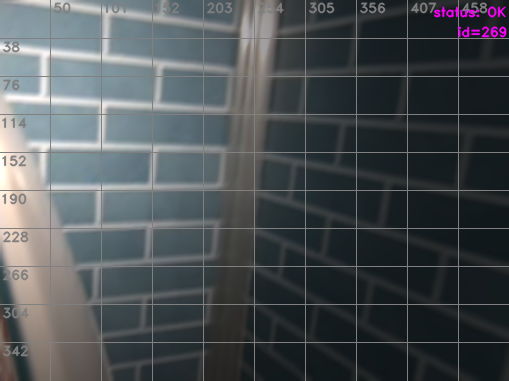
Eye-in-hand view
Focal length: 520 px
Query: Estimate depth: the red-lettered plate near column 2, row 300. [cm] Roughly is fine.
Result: 6 centimetres.
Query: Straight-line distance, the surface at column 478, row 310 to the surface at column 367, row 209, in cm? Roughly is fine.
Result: 12 centimetres.
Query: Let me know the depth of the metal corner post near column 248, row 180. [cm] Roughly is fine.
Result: 63 centimetres.
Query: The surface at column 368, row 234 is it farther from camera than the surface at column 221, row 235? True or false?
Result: False.
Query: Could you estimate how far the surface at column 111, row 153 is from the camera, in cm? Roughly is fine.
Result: 55 centimetres.
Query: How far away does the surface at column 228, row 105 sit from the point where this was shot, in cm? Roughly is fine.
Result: 63 centimetres.
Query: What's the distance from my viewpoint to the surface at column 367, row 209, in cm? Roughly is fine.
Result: 51 centimetres.
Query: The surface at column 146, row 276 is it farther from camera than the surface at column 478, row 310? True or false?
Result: True.
